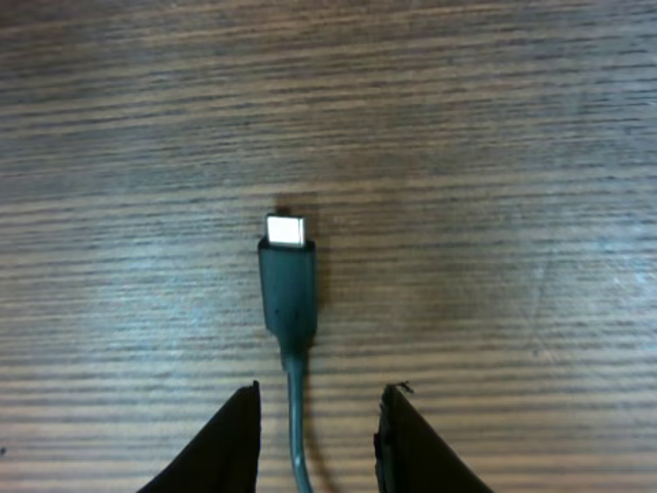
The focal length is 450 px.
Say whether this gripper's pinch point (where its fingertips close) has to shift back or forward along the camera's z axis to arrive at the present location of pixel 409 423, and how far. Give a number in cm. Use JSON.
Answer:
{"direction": "back", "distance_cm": 2.0}

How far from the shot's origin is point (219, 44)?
0.081 metres

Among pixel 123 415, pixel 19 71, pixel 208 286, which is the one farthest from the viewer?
pixel 123 415

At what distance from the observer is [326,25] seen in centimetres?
7.9

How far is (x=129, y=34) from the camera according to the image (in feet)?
0.262

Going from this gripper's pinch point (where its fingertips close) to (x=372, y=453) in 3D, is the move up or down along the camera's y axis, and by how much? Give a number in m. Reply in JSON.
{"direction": "down", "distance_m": 0.027}

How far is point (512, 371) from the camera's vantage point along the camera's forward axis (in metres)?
0.115

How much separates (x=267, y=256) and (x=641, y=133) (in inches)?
3.06

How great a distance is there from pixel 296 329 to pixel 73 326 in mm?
58

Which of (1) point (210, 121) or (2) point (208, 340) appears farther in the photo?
(2) point (208, 340)

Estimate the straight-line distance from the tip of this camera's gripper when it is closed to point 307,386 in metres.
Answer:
0.025

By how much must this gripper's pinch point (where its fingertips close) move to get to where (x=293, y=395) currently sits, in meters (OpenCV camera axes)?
(-0.007, 0.004, 0.021)

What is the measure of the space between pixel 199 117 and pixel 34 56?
32mm

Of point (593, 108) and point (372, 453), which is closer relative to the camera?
point (593, 108)

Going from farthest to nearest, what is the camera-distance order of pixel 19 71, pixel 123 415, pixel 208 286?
pixel 123 415, pixel 208 286, pixel 19 71

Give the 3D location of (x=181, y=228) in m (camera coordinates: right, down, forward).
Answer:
(-0.033, -0.004, 0.098)

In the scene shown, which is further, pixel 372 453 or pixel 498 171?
pixel 372 453

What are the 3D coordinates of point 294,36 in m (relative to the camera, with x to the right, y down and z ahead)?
(-0.006, -0.038, 0.080)

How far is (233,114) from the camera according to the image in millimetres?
86

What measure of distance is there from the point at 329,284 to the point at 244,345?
2.9 centimetres

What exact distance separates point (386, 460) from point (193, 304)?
2.21 inches

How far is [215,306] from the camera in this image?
0.108 meters

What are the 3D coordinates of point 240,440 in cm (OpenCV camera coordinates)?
(-1.5, 3.3, 7.4)

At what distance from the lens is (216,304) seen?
0.107 m

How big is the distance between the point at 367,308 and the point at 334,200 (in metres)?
0.029

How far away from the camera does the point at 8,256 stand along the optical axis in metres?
0.103

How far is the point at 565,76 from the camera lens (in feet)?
0.268
